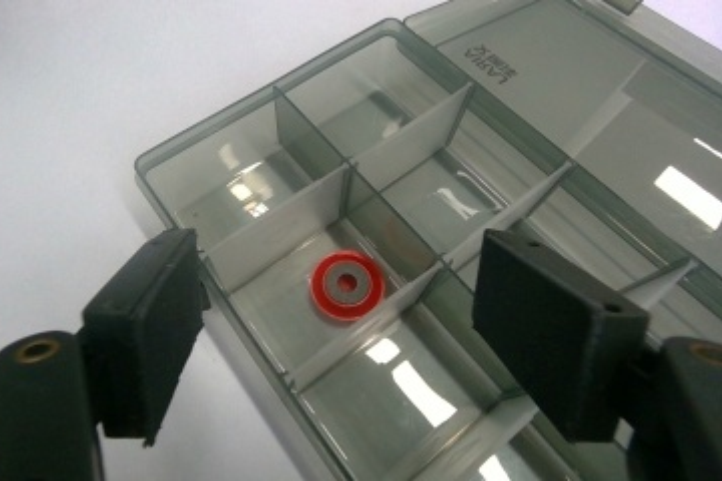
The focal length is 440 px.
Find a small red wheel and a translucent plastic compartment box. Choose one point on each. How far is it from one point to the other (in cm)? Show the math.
Small red wheel: pixel (347, 279), depth ~ 17.9 cm
Translucent plastic compartment box: pixel (494, 115), depth ~ 17.3 cm
Difference across the image ~ 8.8 cm
Depth difference = 17.9 - 17.3 = 0.6 cm
Total distance = sqrt(difference across the image**2 + depth difference**2) = sqrt(8.8**2 + 0.6**2) = 8.8 cm
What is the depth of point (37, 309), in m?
0.180
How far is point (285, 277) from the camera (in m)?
0.182
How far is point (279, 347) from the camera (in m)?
0.170
